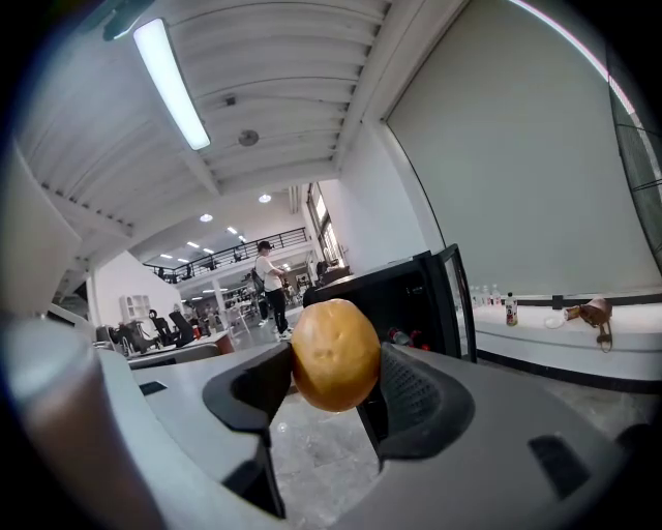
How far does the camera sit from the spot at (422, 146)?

Looks like 1.20 meters.

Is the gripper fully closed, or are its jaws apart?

Its jaws are apart, partly open

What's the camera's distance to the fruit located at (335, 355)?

0.09 meters from the camera.

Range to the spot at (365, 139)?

Its depth is about 1.63 meters.

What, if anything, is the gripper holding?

A yellow-orange, fruit-like object

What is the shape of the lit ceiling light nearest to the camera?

A long rectangle

